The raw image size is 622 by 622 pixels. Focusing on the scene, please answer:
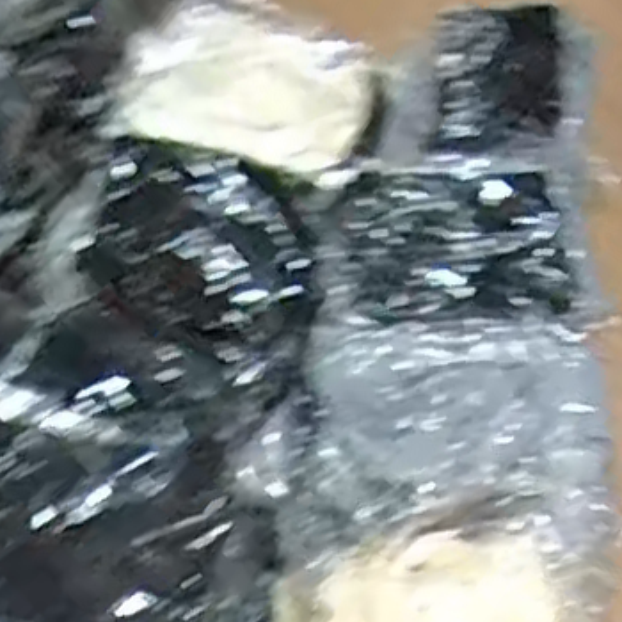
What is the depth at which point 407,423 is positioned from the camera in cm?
85.2

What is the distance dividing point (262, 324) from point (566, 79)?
469mm

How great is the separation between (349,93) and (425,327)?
1.039ft

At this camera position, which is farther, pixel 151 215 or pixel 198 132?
pixel 198 132

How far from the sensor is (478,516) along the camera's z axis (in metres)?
0.811

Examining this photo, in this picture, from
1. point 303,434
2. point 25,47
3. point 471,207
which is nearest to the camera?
point 303,434

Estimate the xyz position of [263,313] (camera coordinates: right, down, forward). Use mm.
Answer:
(-41, 2, 972)

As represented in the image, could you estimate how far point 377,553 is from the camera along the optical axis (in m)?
0.803

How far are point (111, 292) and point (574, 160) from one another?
0.500 metres

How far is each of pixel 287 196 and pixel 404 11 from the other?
0.846 metres

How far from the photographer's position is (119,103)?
1.180 meters

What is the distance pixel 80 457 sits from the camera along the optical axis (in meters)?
0.780

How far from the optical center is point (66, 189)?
3.796 feet

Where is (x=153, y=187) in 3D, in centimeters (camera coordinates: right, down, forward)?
(-15.1, -11.9, 106.6)

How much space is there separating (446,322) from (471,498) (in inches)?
6.94

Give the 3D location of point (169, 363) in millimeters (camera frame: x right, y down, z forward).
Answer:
(-118, 44, 930)

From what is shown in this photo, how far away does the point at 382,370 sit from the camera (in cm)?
89.4

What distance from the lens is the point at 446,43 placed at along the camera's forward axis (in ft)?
3.751

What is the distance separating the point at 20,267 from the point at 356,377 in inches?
14.85

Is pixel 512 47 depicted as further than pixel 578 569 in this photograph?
Yes

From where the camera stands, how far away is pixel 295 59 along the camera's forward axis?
1.144 m

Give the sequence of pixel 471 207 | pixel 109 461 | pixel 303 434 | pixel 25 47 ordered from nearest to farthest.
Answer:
pixel 109 461 → pixel 303 434 → pixel 471 207 → pixel 25 47
